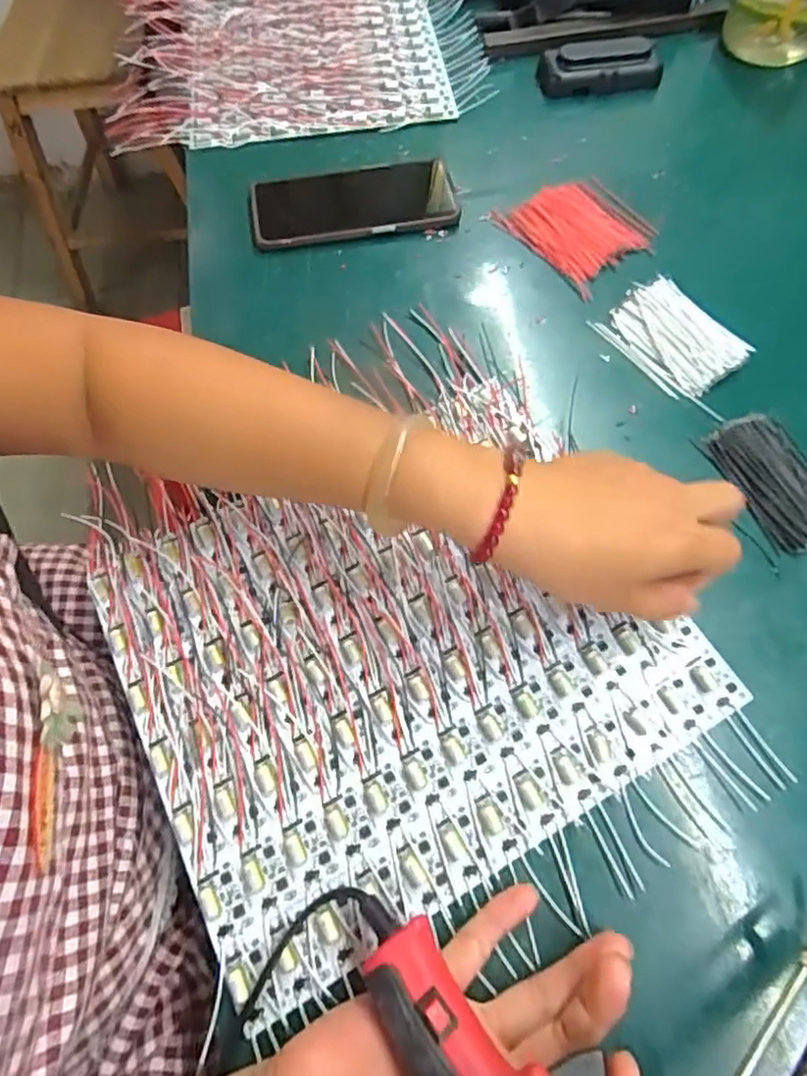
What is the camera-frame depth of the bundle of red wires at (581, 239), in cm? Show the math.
Opposite edges: (491, 214), (588, 295)
True span across the line of sight: about 9.9 cm
Span in pixels = sqrt((588 - 491)^2 + (295 - 214)^2) = 126 px
Focal length: about 640 px
Depth = focal length * true span / span in pixels = 640 * 9.9 / 126 = 50.3 cm
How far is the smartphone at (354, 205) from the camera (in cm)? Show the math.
Opposite edges: (249, 217), (455, 192)
True span across the line of sight: about 17.1 cm
Span in pixels = sqrt((455 - 249)^2 + (217 - 192)^2) = 208 px
Depth = focal length * true span / span in pixels = 640 * 17.1 / 208 = 52.6 cm
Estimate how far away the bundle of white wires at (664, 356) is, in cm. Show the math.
Opposite edges: (602, 322), (720, 420)
True span across the line of sight: about 10.7 cm
Span in pixels = sqrt((720 - 602)^2 + (420 - 322)^2) = 153 px
Depth = focal length * true span / span in pixels = 640 * 10.7 / 153 = 44.8 cm
